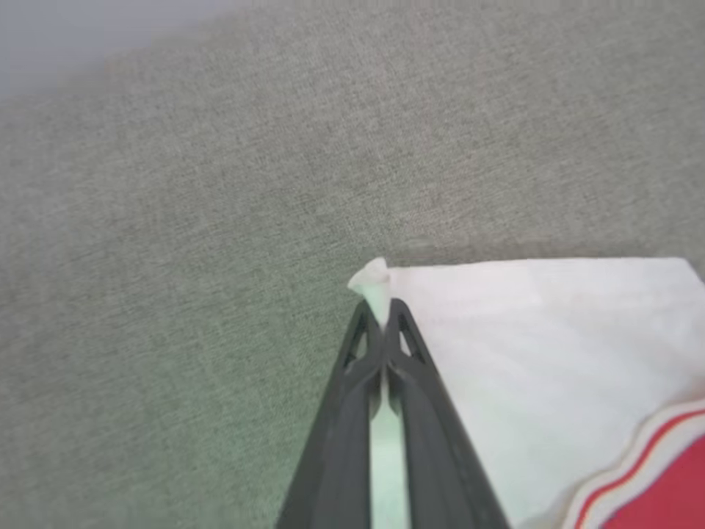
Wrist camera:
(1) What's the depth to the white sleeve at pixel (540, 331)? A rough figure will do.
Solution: It's 0.13 m away.
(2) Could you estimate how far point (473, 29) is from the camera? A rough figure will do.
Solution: About 0.14 m.
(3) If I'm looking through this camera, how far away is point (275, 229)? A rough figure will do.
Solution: That's 0.14 m.
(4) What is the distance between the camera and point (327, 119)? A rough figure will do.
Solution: Its depth is about 0.14 m.
